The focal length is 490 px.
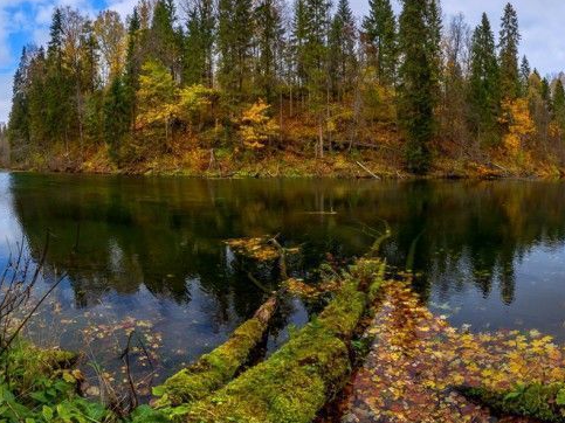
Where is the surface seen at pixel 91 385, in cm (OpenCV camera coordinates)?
(-234, 211, 582)

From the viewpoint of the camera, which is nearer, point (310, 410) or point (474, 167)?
point (310, 410)

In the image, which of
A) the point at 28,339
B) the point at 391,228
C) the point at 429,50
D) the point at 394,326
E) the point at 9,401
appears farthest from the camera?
the point at 429,50

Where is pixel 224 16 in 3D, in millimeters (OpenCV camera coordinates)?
(-5631, -18362, 44292)

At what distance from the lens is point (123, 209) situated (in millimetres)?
21158

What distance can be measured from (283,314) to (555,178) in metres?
50.4

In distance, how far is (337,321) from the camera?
698 centimetres

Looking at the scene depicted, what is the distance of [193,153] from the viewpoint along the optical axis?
45.1 m

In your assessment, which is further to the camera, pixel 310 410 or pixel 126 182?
pixel 126 182

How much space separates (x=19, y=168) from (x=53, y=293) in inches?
2425

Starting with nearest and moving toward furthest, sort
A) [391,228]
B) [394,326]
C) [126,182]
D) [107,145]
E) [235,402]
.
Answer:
[235,402], [394,326], [391,228], [126,182], [107,145]

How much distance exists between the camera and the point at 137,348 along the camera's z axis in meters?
7.10

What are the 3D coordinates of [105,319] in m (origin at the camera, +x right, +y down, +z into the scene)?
(-3.10, 1.87, 8.26)

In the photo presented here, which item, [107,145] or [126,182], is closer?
[126,182]

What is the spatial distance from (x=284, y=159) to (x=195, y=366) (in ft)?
127

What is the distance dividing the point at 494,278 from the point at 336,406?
7.48 metres

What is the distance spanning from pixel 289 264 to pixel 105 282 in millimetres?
4562

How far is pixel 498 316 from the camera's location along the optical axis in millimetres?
9234

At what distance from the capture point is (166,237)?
50.7 feet

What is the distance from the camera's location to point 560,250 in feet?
50.9

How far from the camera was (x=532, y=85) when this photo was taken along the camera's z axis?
8016cm

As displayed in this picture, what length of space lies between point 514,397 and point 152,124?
1840 inches

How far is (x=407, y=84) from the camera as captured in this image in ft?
140
